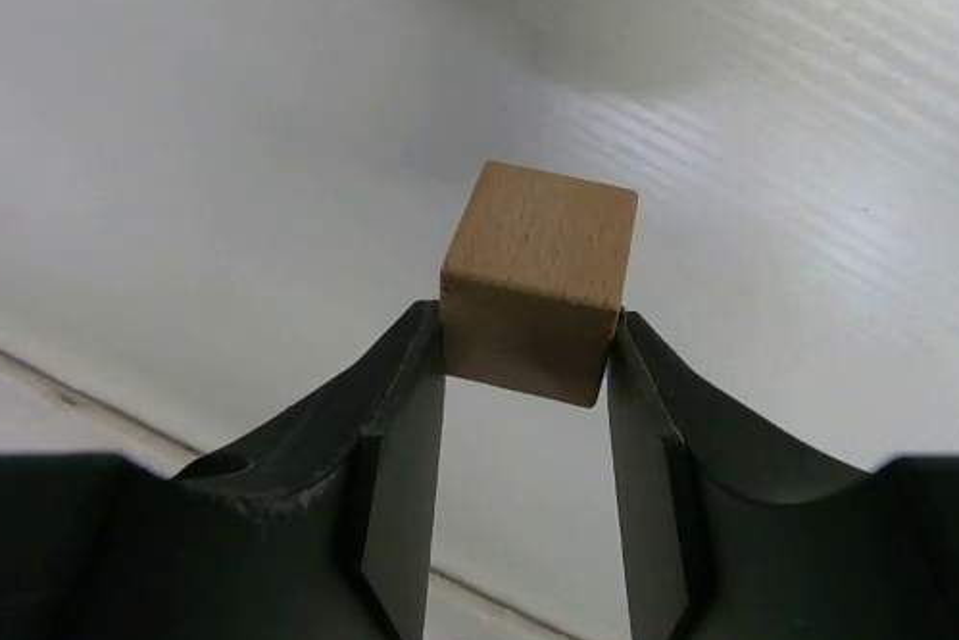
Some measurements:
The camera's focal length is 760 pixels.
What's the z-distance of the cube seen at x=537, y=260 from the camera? 12.7 cm
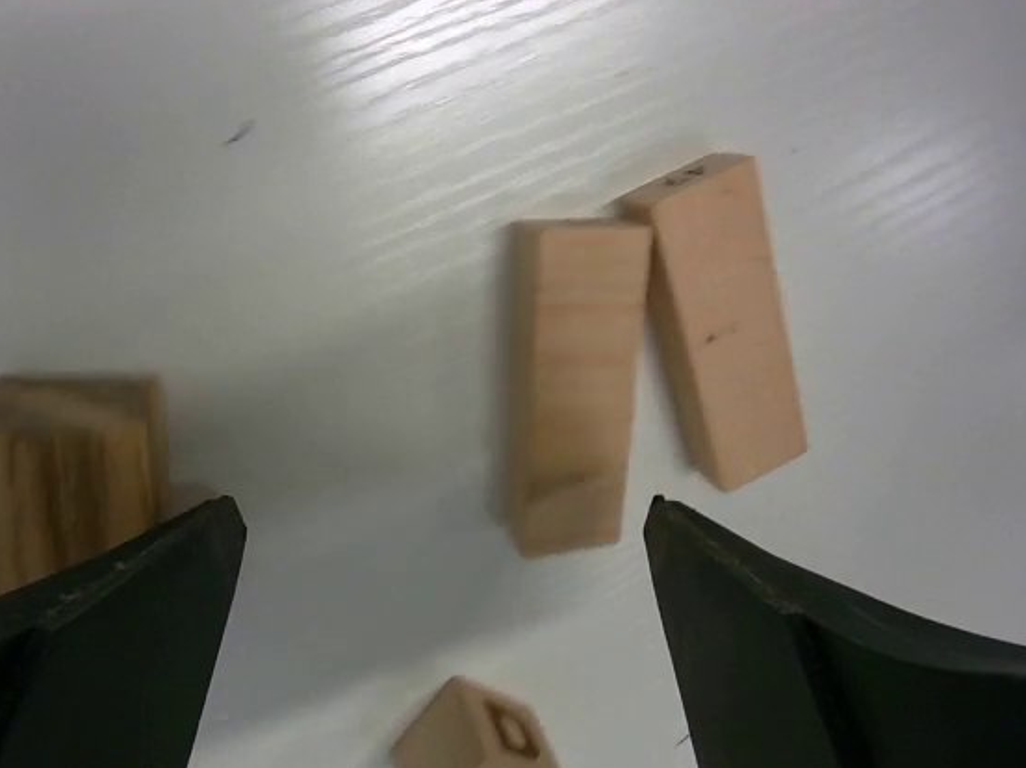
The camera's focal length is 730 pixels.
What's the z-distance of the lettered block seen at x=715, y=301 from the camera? 15.7 cm
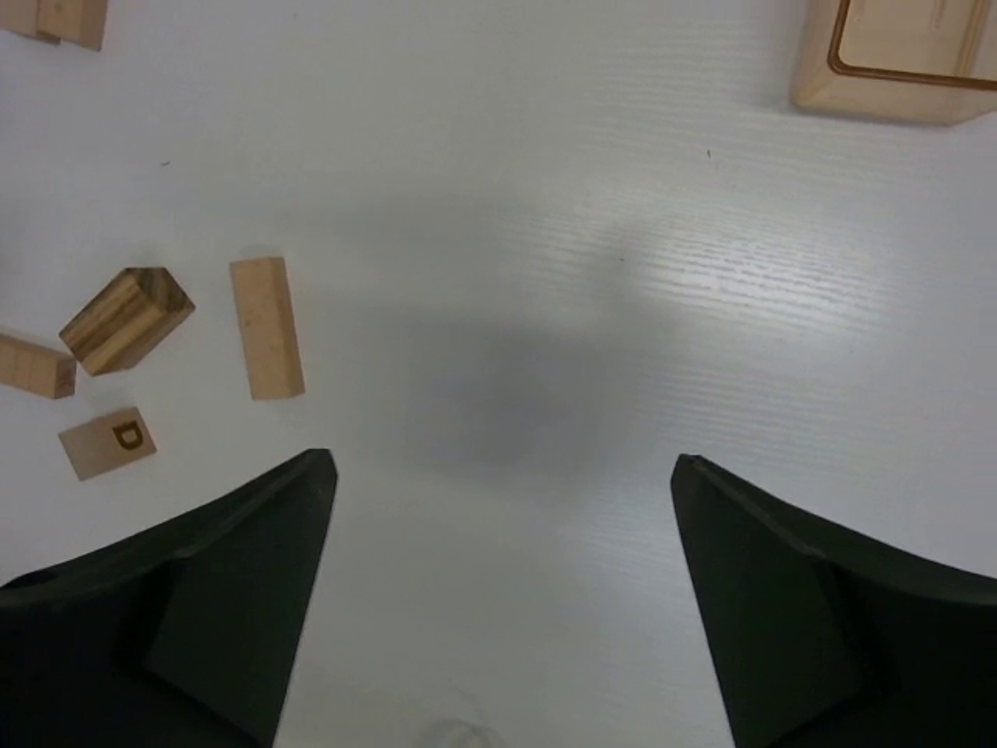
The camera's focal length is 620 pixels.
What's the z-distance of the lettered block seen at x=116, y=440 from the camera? 34.0 cm
